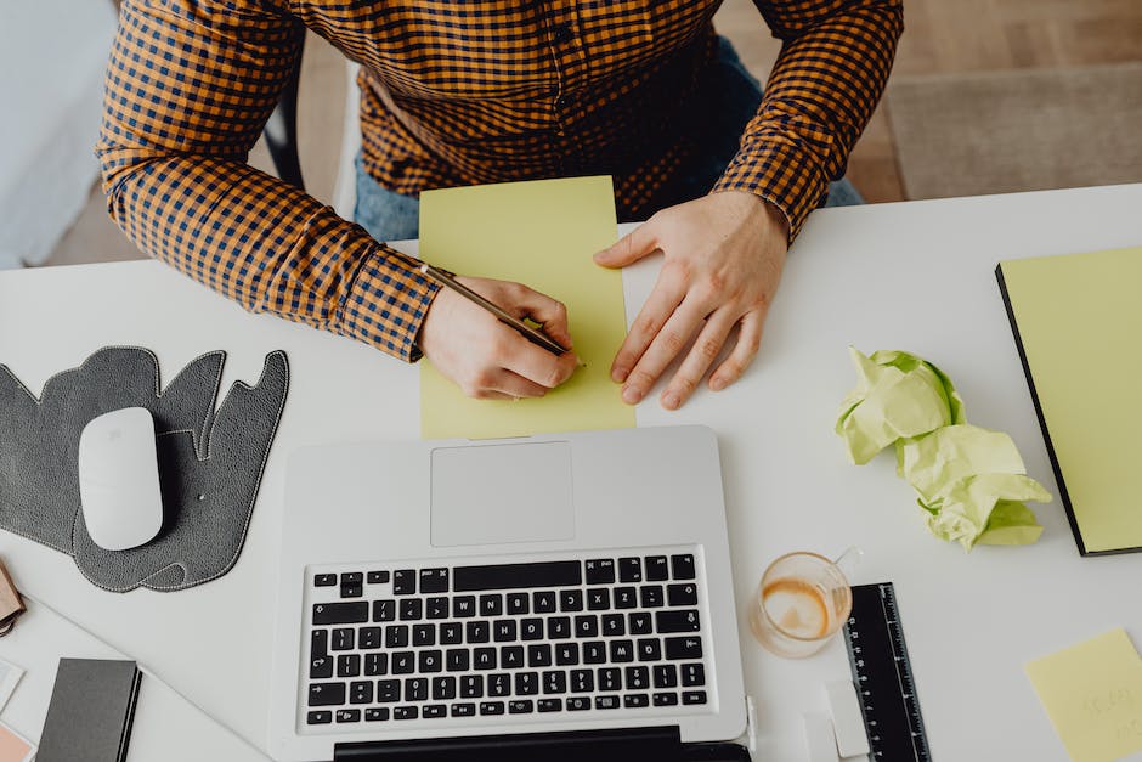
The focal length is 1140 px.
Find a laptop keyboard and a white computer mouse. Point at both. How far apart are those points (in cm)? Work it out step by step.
Laptop keyboard: pixel (507, 638), depth ≈ 77.2 cm
White computer mouse: pixel (120, 479), depth ≈ 82.7 cm
Gap across the image ≈ 30.3 cm
Depth gap = 82.7 - 77.2 = 5.5 cm
Total distance = √(gap across the image² + depth gap²) = √(30.3² + 5.5²) = 30.8 cm
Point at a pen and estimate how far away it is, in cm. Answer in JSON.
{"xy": [491, 308], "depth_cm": 81.1}
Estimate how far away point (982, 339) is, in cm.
84.8
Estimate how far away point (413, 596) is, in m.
0.785
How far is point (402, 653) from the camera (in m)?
0.773
